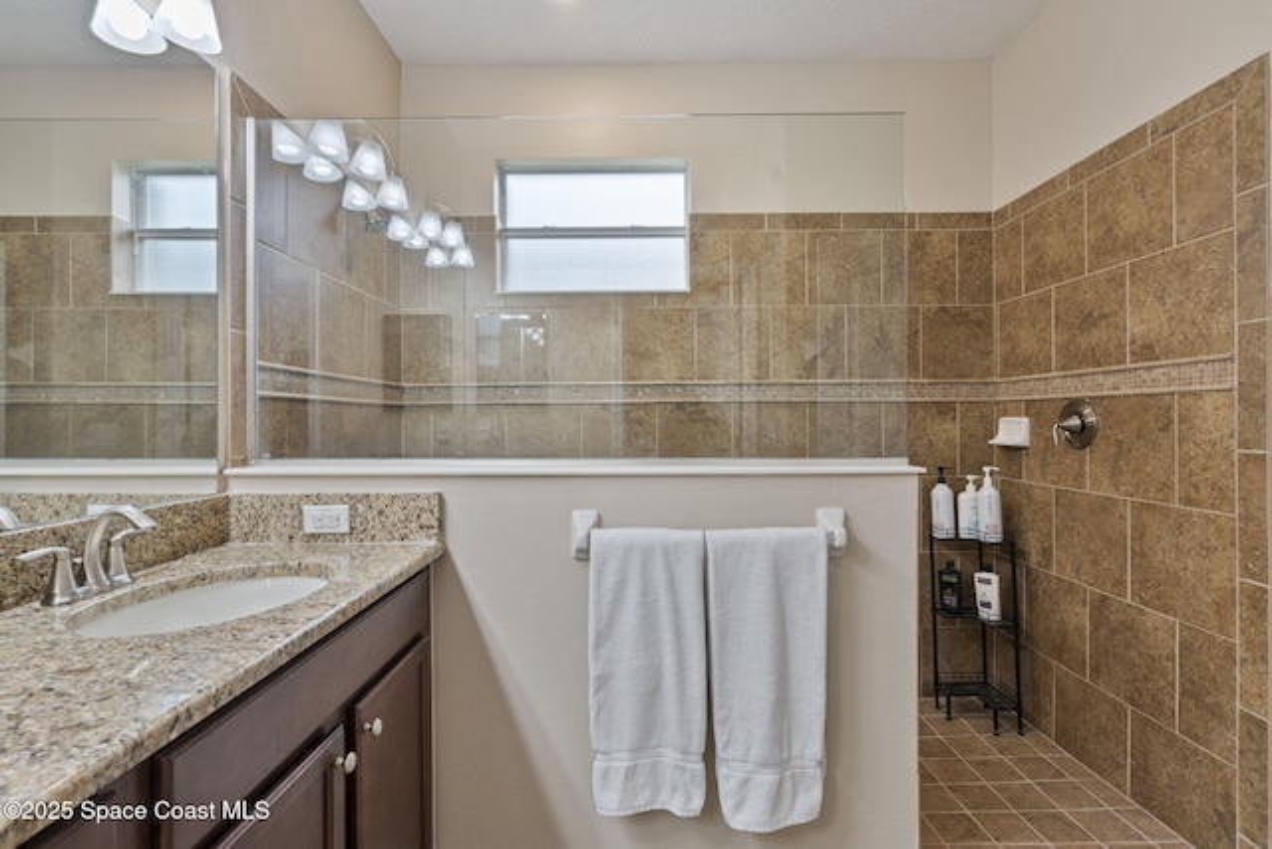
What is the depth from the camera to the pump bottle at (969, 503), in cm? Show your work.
Edge pixels: (967, 475), (968, 539)
True span parallel to the image plane ≈ 26.4 cm
Span in the image = √((968 - 967)² + (539 - 475)²) = 64 px
Focal length ≈ 630 px
Distance = focal length × true span / span in the image = 630 × 26.4 / 64 = 259.9 cm
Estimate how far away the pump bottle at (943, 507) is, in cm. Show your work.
Edge pixels: (941, 466), (944, 540)
True span parallel to the image plane ≈ 30.9 cm
Span in the image = √((944 - 941)² + (540 - 466)²) = 74 px
Distance = focal length × true span / span in the image = 630 × 30.9 / 74 = 263.1 cm
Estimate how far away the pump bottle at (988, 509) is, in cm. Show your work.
Edge pixels: (987, 465), (991, 542)
True span parallel to the image plane ≈ 31.2 cm
Span in the image = √((991 - 987)² + (542 - 465)²) = 77 px
Distance = focal length × true span / span in the image = 630 × 31.2 / 77 = 255.3 cm
